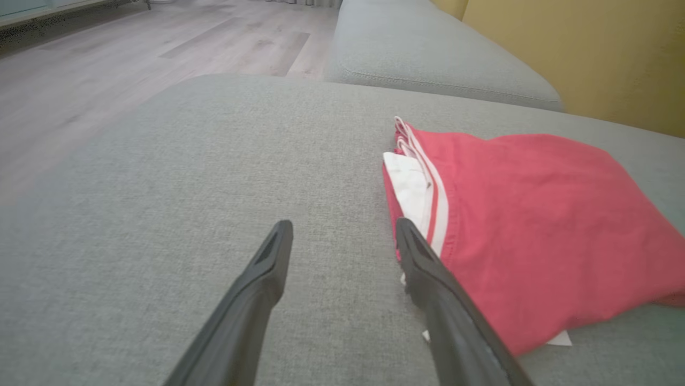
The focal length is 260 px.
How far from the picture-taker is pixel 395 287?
0.157 metres

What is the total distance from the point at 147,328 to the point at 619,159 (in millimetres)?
454

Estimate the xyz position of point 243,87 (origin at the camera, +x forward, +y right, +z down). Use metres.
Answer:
(0.350, -0.132, -0.158)

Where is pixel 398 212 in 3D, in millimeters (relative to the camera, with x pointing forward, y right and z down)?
(173, 37, 5)

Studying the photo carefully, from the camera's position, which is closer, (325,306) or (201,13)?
(325,306)

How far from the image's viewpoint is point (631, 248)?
0.158 metres

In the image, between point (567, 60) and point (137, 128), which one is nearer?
point (137, 128)

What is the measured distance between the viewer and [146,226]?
6.84 inches

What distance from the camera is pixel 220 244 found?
0.167 metres

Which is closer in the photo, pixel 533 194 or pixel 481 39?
pixel 533 194

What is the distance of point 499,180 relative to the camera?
187mm

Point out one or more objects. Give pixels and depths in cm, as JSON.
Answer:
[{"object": "small white tag", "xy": [560, 339], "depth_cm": 14.4}]

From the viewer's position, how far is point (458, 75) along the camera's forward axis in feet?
1.840

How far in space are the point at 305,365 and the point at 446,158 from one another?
0.172 metres

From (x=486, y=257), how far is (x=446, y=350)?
102 millimetres

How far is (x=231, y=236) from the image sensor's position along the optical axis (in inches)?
6.78

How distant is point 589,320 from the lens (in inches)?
5.49

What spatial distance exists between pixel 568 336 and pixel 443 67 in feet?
1.875
